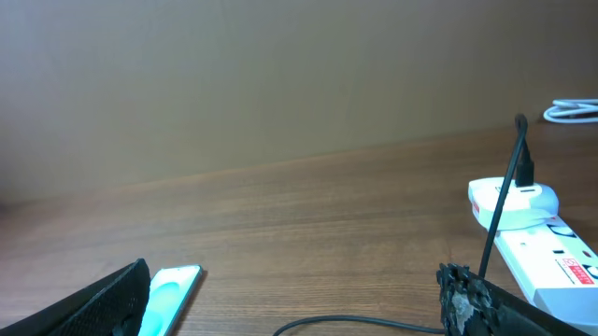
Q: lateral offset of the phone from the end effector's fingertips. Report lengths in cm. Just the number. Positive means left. 15.4
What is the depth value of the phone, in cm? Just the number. 38.1
